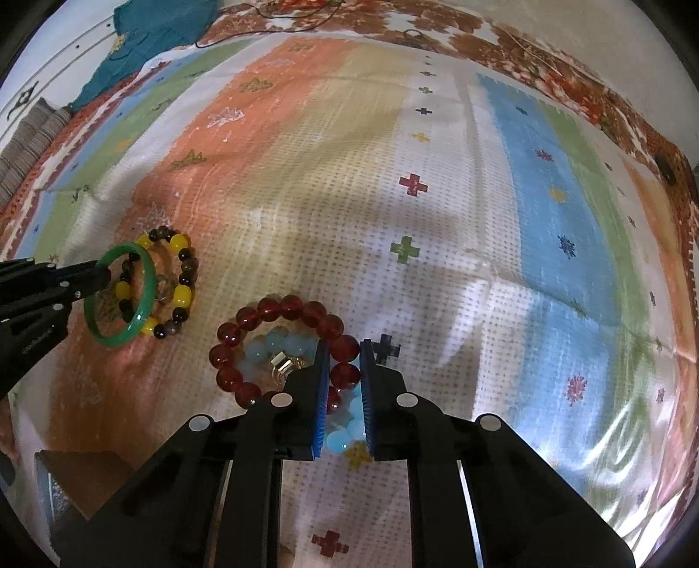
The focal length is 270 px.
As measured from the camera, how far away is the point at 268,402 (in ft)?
0.237

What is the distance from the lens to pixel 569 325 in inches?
5.37

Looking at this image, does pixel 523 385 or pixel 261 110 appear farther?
pixel 261 110

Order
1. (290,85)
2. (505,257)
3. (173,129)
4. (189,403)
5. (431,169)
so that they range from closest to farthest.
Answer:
(189,403), (505,257), (431,169), (173,129), (290,85)

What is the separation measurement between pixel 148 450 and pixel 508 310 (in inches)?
9.14

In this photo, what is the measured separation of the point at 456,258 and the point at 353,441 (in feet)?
0.380

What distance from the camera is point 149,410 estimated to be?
0.115m

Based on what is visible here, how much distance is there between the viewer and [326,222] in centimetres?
15.9

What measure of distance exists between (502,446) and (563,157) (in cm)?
34.0

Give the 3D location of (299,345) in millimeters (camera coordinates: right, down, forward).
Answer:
(-25, 30, 132)

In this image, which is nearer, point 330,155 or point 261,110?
point 330,155

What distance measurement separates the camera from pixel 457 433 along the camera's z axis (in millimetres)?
65

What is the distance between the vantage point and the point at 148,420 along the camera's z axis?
4.44 inches

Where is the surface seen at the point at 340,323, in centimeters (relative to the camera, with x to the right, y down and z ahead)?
(-0.4, 1.8, 12.8)

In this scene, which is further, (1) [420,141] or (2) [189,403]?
(1) [420,141]

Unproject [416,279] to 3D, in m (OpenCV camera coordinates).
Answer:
(0.037, -0.004, 0.146)

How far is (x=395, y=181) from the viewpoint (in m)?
0.173

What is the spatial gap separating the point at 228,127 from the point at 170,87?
0.225 meters

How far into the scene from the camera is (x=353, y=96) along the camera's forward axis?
0.732 feet

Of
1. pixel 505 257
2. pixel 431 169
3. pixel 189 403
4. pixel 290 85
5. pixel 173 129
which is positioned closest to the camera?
pixel 189 403

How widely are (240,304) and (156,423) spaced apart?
0.093 m

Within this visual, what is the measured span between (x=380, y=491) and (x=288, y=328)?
0.098m

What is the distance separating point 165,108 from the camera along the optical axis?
0.224m
